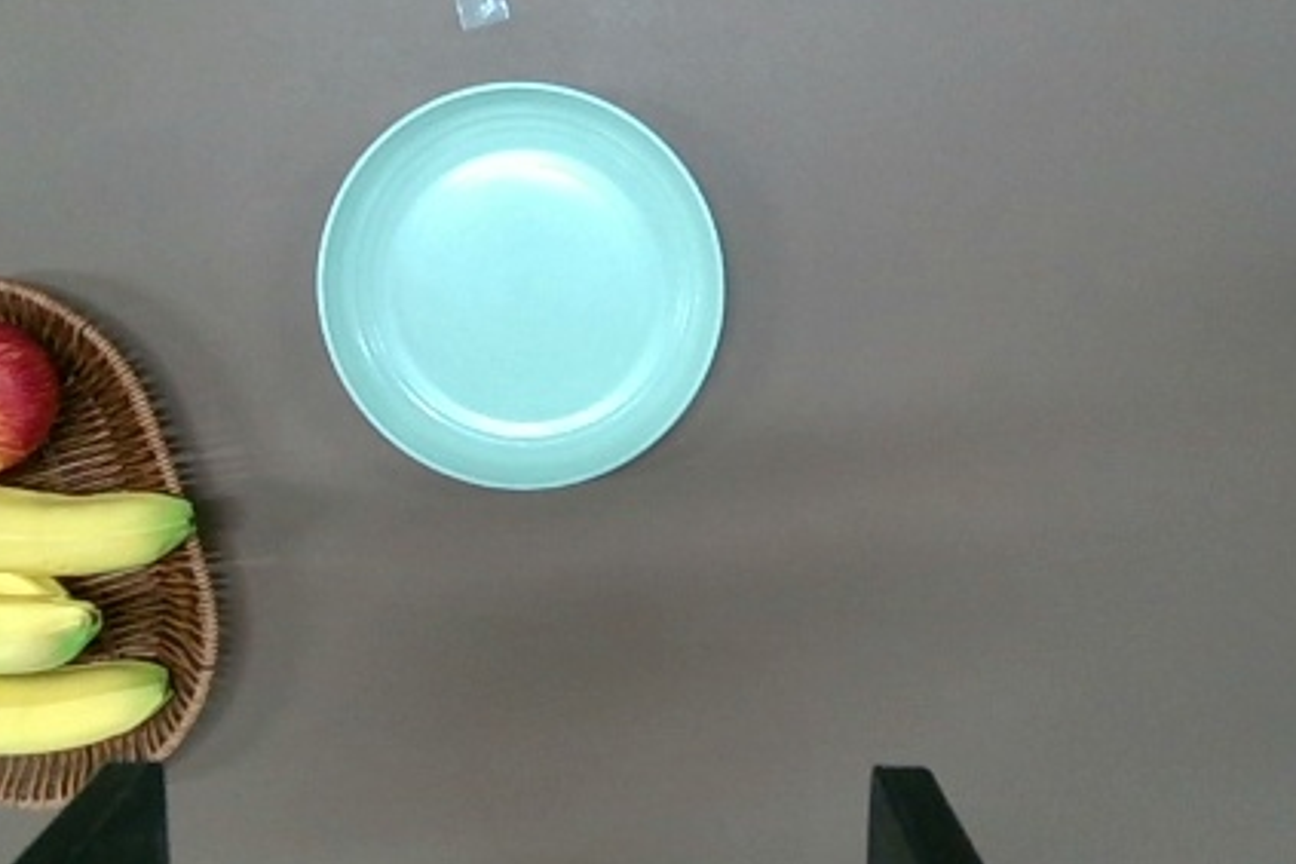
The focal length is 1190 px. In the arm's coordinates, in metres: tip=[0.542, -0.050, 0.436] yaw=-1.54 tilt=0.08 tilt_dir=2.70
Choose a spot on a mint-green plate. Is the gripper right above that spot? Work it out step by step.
Mint-green plate: pixel (522, 258)
Spot straight below the gripper: (607, 329)
Offset right in the image: about -0.042 m
Offset up in the image: about 0.036 m
Image right, in the arm's axes = (cos(yaw), sin(yaw)) = (cos(-1.54), sin(-1.54)) = (0.031, -1.000)
Image up, in the arm's axes = (-sin(yaw), cos(yaw)) = (1.000, 0.031)
Move = offset right * image right + offset up * image up = -0.042 * (0.031, -1.000) + 0.036 * (1.000, 0.031) = (0.035, 0.043) m
New position = tip + move = (0.542, -0.050) + (0.035, 0.043) = (0.577, -0.007) m
Distance to move = sqrt(0.035^2 + 0.043^2) = 0.055 m
Lined up (within 0.02 m)? 0.055 >= 0.02, so no
